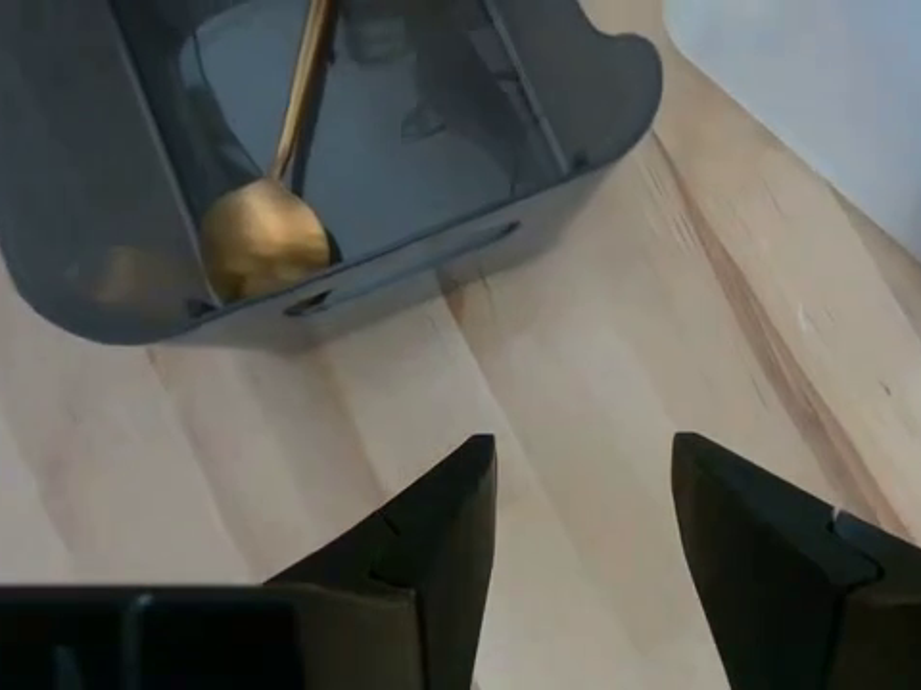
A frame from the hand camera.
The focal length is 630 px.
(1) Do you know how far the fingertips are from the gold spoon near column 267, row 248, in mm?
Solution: 125 millimeters
